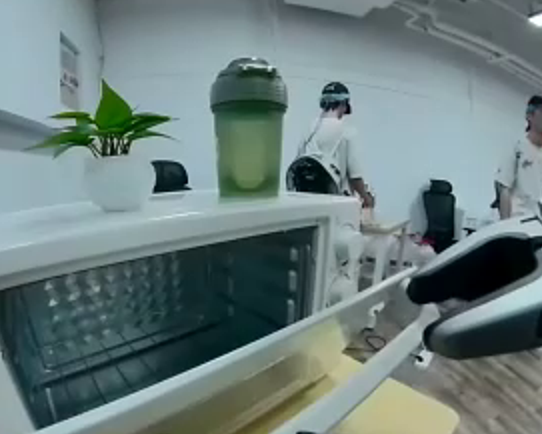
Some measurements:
Measured from the camera, the point at (221,75) is 32.9cm away.
A straight line from the point at (421,281) to the point at (125,71) would be 331.3cm long.
The camera's distance to the point at (447,125) is greater than its distance to the point at (125,71) by 87.4cm.
The image puts the point at (19,199) at a depth of 146.0cm.
